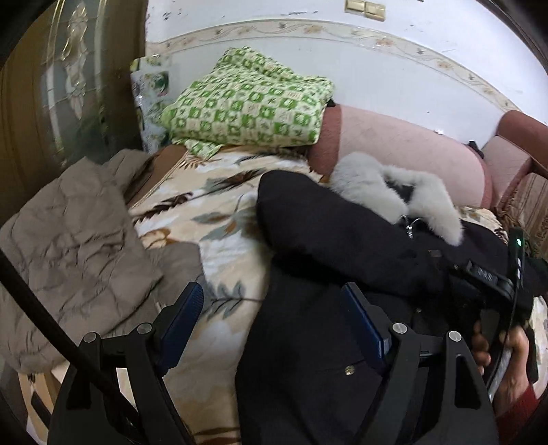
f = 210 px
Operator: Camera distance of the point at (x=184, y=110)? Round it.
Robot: Roughly 56 centimeters from the viewpoint.
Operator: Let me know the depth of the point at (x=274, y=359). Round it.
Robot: I'd say 17 centimeters.
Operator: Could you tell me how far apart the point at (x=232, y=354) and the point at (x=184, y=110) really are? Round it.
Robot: About 67 centimeters.
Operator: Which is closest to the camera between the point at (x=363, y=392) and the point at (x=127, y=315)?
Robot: the point at (x=363, y=392)
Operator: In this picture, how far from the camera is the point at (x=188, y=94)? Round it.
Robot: Its depth is about 57 centimeters.
